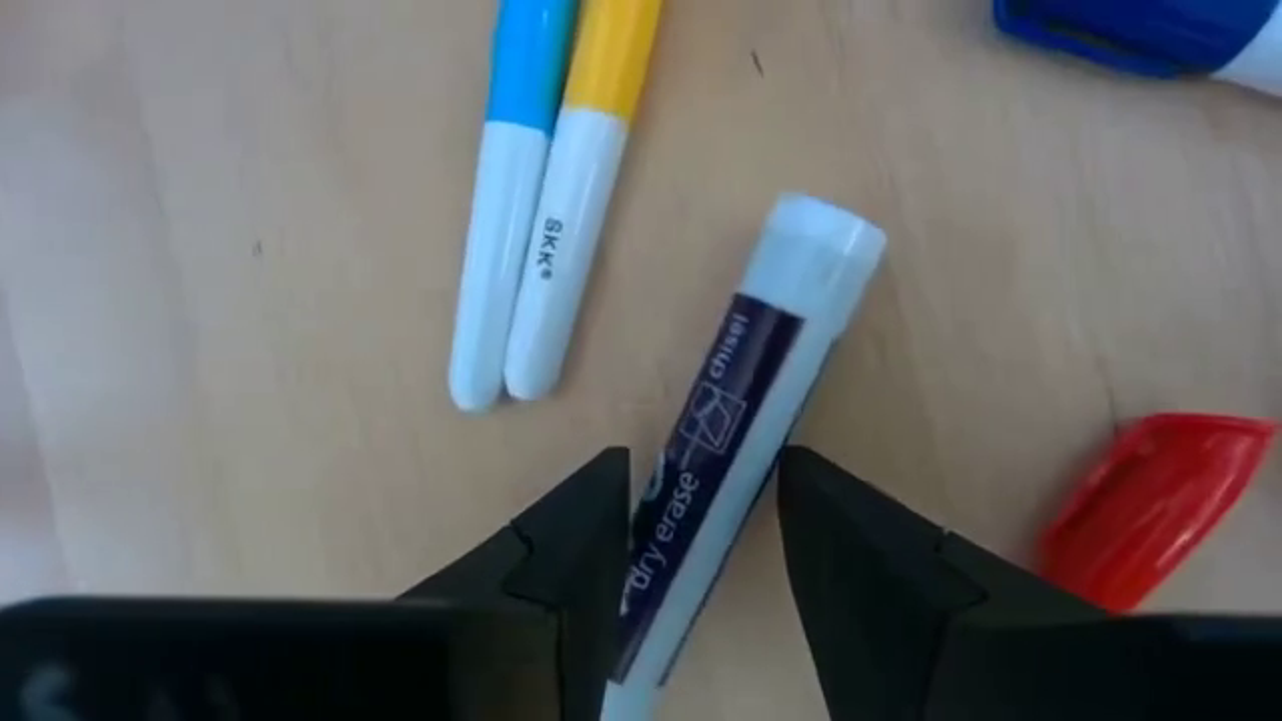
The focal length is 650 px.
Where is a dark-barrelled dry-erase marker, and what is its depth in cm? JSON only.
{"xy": [732, 431], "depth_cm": 9.7}
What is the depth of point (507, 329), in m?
0.114
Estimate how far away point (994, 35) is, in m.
0.103
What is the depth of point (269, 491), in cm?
13.2
